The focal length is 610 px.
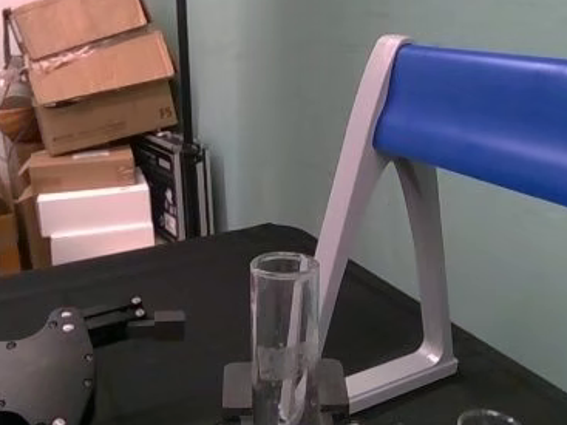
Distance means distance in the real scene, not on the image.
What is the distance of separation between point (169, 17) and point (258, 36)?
0.629m

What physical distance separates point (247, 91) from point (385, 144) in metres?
1.122

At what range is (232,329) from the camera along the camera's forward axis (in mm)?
588

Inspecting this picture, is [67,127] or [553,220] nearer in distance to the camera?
[553,220]

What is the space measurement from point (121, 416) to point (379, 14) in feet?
2.545

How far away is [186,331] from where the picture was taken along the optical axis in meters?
0.586

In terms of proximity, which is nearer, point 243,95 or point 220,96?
point 243,95

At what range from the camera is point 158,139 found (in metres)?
1.781

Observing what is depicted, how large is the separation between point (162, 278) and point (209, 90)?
1074 millimetres

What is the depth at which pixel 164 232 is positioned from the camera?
1843 millimetres

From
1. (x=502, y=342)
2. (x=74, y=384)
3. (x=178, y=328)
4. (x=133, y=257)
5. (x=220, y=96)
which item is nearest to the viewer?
(x=74, y=384)

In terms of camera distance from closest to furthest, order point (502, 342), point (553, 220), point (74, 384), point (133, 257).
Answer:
point (74, 384) < point (133, 257) < point (553, 220) < point (502, 342)

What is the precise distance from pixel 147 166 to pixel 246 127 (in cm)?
47.8

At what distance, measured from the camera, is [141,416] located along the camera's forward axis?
47.4 centimetres

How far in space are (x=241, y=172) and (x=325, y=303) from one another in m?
1.198

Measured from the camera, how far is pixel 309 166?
4.255 feet

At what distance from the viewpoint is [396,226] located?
108.8 centimetres

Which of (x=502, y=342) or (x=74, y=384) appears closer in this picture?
(x=74, y=384)

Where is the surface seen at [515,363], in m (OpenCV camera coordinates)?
(0.194, 0.127, 0.535)

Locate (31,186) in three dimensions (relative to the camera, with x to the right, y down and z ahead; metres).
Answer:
(-0.712, -0.074, 1.675)

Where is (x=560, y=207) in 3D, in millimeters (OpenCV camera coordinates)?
(347, -7, 786)

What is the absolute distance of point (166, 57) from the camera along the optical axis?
174.5 cm

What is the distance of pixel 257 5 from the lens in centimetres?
135.5
